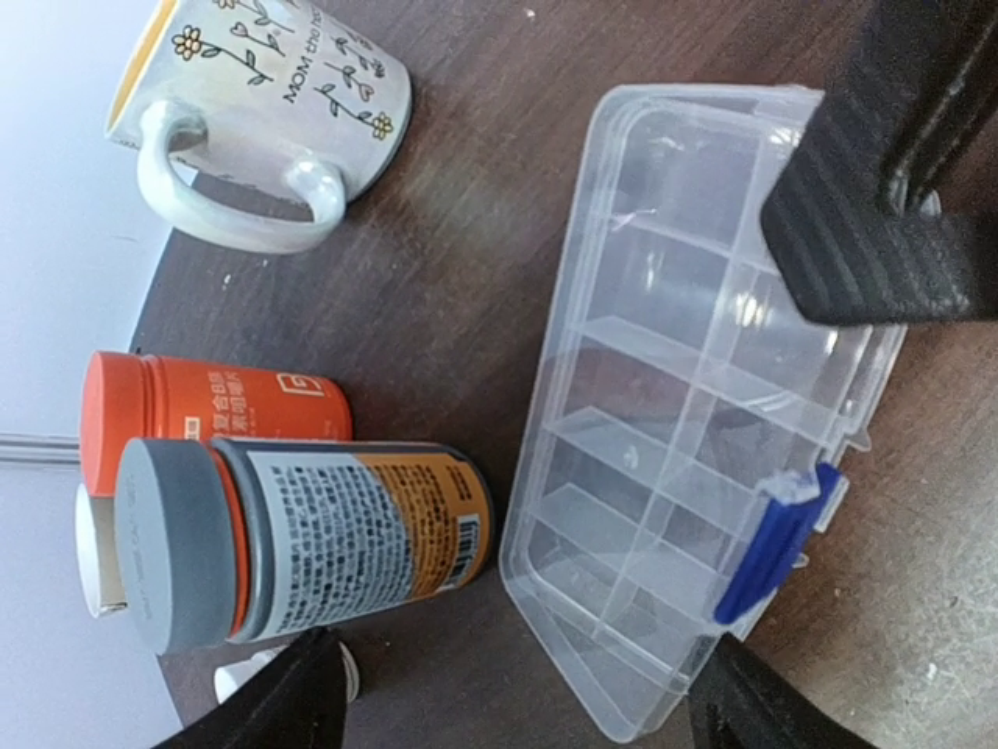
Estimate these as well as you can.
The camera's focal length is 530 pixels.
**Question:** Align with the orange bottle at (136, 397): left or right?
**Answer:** Left.

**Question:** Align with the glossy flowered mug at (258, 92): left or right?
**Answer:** Left.

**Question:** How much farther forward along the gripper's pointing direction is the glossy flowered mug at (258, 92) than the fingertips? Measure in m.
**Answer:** 0.12 metres.

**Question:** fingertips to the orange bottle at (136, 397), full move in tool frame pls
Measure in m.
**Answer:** Left: 0.12 metres; up: 0.03 metres; forward: 0.06 metres.

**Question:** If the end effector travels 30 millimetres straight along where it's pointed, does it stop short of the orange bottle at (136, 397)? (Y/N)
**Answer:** Y.

